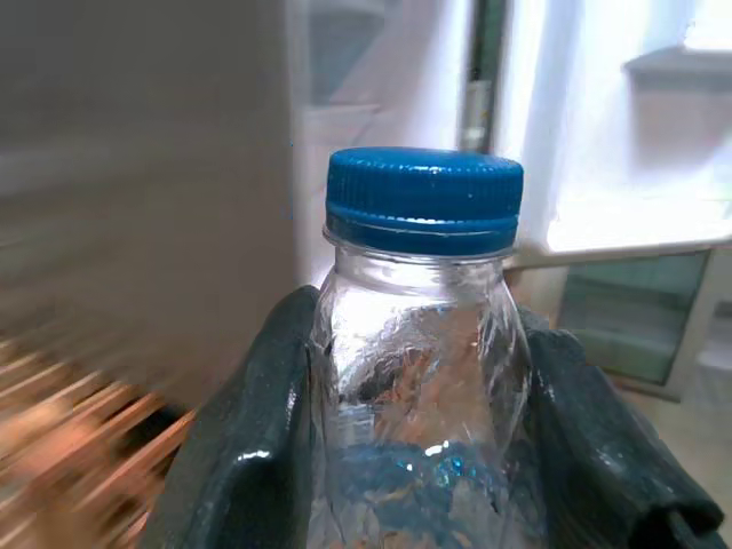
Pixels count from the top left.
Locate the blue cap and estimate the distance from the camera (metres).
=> column 423, row 198, 0.065 meters
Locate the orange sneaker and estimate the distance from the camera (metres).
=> not in this picture
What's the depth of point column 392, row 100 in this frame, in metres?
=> 0.581 meters
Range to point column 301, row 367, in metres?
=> 0.070 meters
